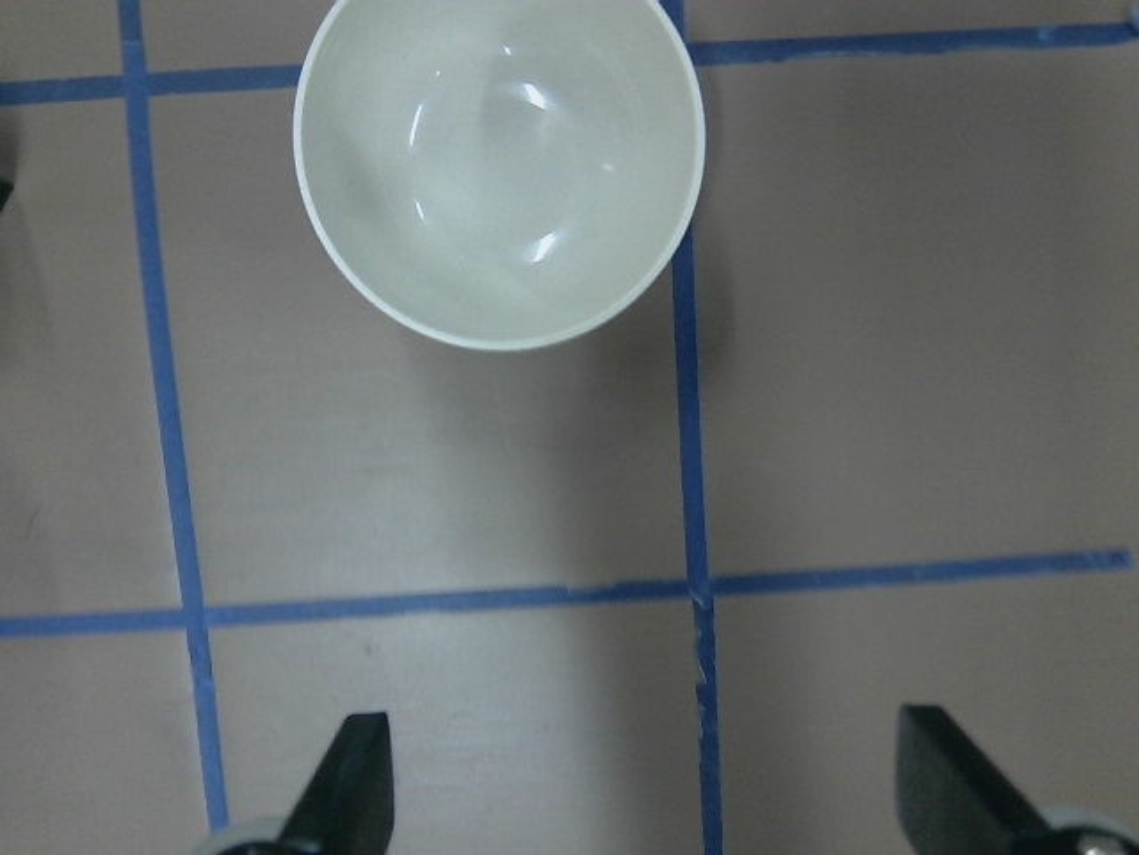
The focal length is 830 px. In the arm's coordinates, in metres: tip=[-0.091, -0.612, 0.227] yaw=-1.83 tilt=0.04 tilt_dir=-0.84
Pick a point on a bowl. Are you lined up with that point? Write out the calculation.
Bowl: at (500, 152)
Where the gripper would land: (593, 513)
Gap right in the picture: about -0.039 m
Gap up in the picture: about 0.166 m
Picture right, in the arm's axes = (cos(yaw), sin(yaw)) = (cos(-1.83), sin(-1.83)) = (-0.256, -0.967)
Picture up, in the arm's axes = (-sin(yaw), cos(yaw)) = (0.967, -0.256)
Move = gap right * picture right + gap up * picture up = -0.039 * (-0.256, -0.967) + 0.166 * (0.967, -0.256) = (0.171, -0.005) m
New position = tip + move = (-0.091, -0.612) + (0.171, -0.005) = (0.080, -0.617) m
Length of the move = sqrt(0.171^2 + (-0.005)^2) = 0.171 m
Lined up (within 0.02 m)? 0.171 >= 0.02, so no
